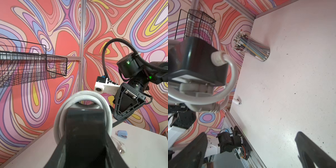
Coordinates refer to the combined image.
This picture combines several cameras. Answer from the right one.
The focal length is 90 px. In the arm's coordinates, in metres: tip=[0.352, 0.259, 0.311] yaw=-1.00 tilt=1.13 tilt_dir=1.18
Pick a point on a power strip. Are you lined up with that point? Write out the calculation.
Power strip: pixel (199, 58)
Going straight down, the gripper lands at: (330, 128)
Error right in the picture ~ -0.009 m
Error up in the picture ~ 0.066 m
Picture right, in the arm's axes = (cos(yaw), sin(yaw)) = (cos(-1.00), sin(-1.00)) = (0.540, -0.841)
Picture up, in the arm's axes = (-sin(yaw), cos(yaw)) = (0.841, 0.540)
Move = error right * picture right + error up * picture up = -0.009 * (0.540, -0.841) + 0.066 * (0.841, 0.540) = (0.051, 0.043) m
Target = tip + move = (0.352, 0.259) + (0.051, 0.043) = (0.403, 0.302) m
Length of the move = sqrt(0.051**2 + 0.043**2) = 0.067 m
Lined up (within 0.02 m)? 0.067 >= 0.02, so no
